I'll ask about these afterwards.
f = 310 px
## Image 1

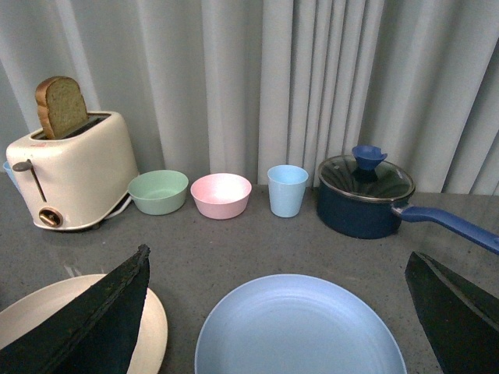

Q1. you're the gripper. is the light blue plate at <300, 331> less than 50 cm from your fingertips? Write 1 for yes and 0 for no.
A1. 1

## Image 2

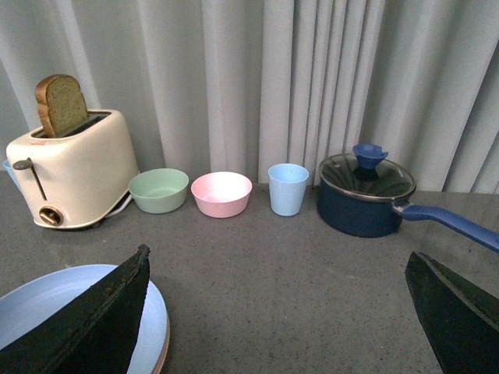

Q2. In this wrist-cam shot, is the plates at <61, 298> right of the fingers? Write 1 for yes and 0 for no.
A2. 0

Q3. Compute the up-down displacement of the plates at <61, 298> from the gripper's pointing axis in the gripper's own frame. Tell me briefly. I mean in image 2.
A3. I'd say 25.3 cm down.

